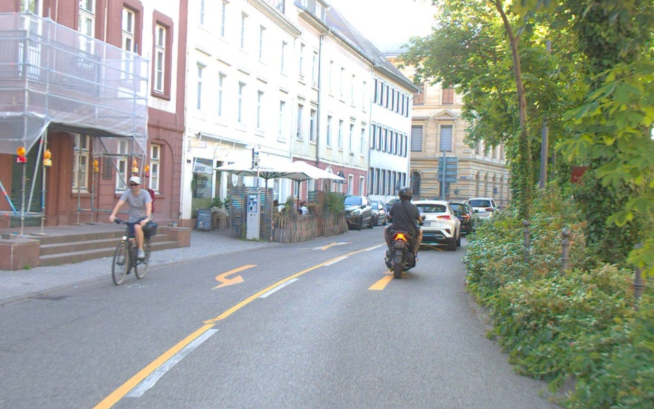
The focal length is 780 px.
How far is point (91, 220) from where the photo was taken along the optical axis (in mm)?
21993

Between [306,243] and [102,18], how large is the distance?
9.80 m

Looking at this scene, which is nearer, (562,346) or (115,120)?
(562,346)

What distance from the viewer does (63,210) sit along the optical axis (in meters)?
20.2

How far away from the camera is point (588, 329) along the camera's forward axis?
24.0ft

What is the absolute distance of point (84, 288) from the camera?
12.9 meters

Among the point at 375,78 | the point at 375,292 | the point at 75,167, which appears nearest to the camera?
the point at 375,292

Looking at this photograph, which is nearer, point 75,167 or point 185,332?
point 185,332

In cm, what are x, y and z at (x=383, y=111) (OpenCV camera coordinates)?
(470, -737, 6469)

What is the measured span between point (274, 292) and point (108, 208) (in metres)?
11.9

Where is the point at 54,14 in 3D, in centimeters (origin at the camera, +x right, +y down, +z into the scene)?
(-708, -471, 1975)

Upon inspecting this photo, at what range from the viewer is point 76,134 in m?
20.6

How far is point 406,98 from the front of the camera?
72434mm

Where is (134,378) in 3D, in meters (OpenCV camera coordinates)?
(-1.63, 1.40, 6.48)

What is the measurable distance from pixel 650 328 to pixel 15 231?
15.4m

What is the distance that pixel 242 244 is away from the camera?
24.8 metres

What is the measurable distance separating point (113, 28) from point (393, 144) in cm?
4685

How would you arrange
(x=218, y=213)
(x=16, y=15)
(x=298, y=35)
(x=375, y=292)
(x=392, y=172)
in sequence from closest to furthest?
(x=375, y=292) < (x=16, y=15) < (x=218, y=213) < (x=298, y=35) < (x=392, y=172)

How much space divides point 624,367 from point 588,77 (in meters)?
6.25

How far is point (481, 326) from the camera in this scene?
954cm

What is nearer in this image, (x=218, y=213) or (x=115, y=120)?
(x=115, y=120)

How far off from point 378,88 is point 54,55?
47561 millimetres

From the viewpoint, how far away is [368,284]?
13.8 m
